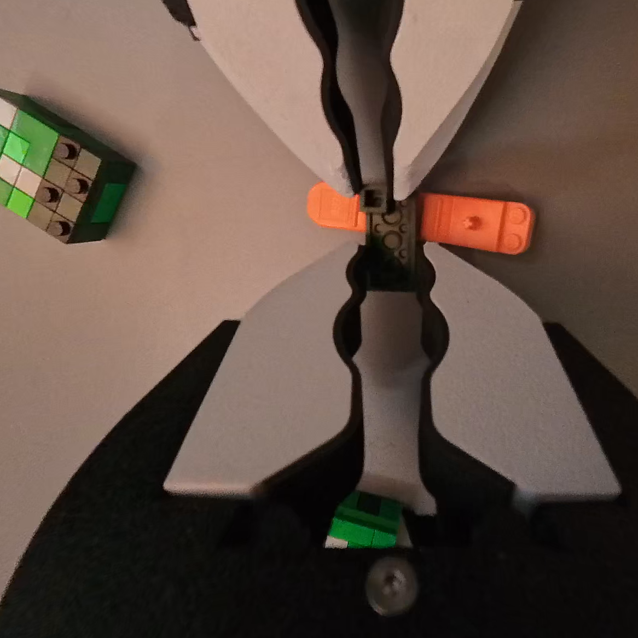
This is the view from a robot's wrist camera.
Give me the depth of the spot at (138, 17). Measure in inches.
5.9
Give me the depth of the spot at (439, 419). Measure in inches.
2.9
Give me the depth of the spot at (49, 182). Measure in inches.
6.2
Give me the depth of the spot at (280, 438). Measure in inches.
2.9
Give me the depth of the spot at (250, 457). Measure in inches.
2.8
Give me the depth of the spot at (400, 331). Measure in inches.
6.1
